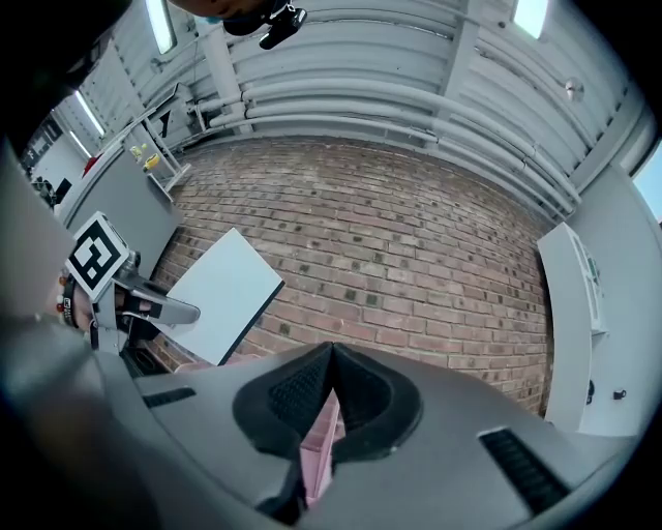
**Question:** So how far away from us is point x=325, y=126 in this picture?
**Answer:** Roughly 107.5 cm.

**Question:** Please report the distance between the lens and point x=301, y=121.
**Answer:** Roughly 105.6 cm.

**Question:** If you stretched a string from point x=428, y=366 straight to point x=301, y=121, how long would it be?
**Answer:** Estimated: 166.1 cm.

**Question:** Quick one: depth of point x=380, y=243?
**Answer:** Its depth is about 64.2 cm.

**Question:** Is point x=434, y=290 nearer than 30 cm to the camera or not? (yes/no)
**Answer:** no

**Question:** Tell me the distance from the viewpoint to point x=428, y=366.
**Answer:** I'd say 6.7 cm.

